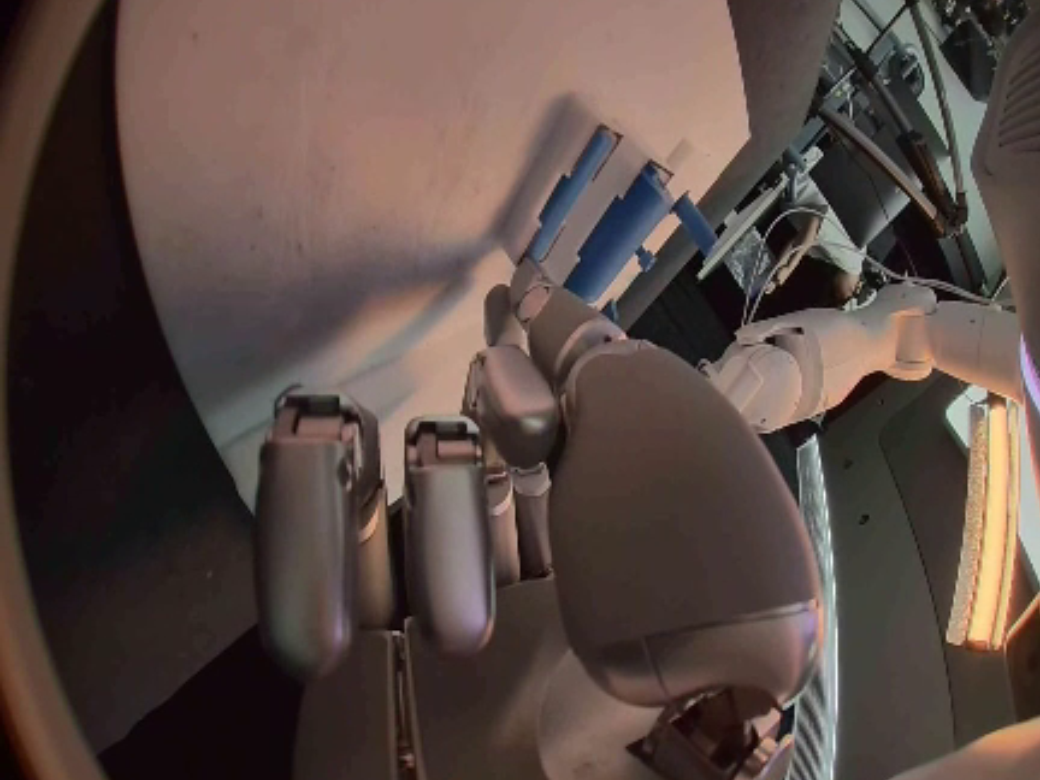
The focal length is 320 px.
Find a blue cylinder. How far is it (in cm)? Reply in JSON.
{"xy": [627, 220], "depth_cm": 13.0}
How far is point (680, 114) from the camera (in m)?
0.141
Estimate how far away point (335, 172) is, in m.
0.054
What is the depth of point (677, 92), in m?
0.123
